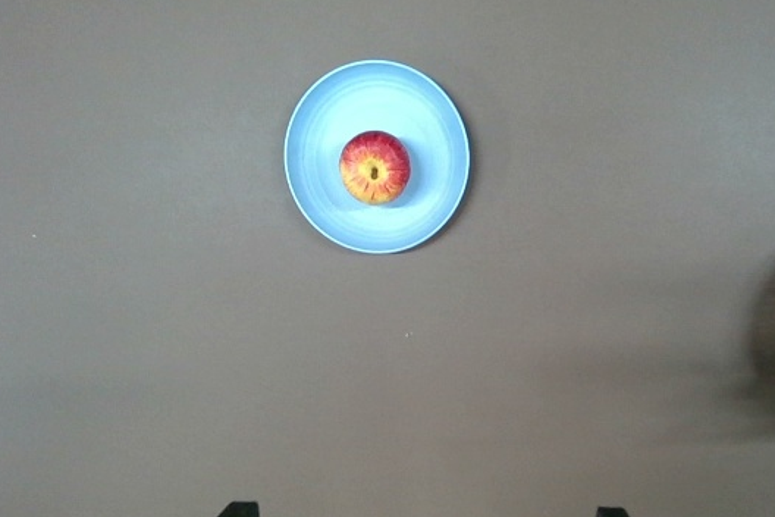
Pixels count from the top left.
To grasp the apple, the gripper must open about 7.0 cm.
Edge to edge, the blue plate spans 19.8 cm.
The blue plate has a depth from the camera of 60.1 cm.
The distance of the apple at (376, 160) from the blue plate at (373, 94) is about 9.0 cm.
